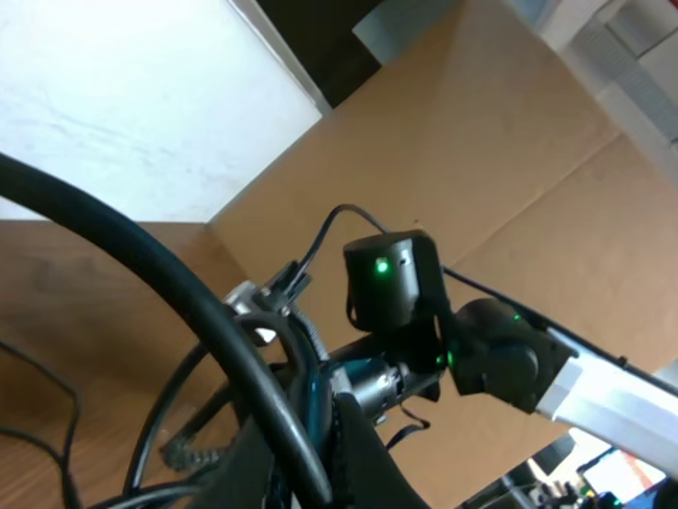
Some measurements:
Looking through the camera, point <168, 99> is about 55.2cm away.
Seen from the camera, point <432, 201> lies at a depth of 96.3cm.
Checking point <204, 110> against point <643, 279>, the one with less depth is point <204, 110>.
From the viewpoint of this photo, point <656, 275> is 91.9cm away.
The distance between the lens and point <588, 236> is 92.8cm.
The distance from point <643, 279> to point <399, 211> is 49.0cm.
